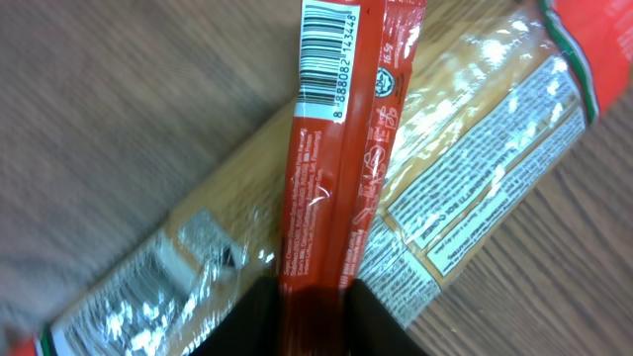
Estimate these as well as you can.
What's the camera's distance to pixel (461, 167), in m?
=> 0.100 metres
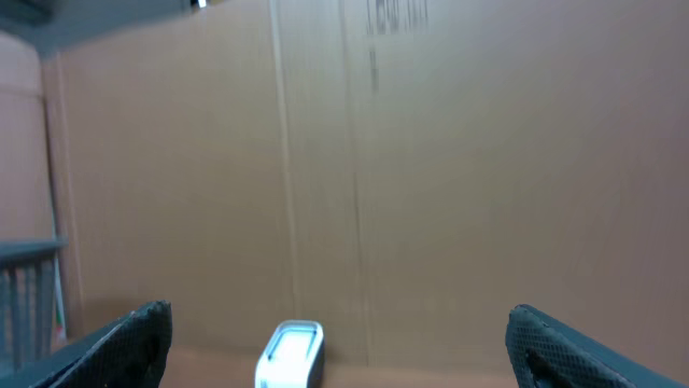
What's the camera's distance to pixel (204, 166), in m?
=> 0.760 metres
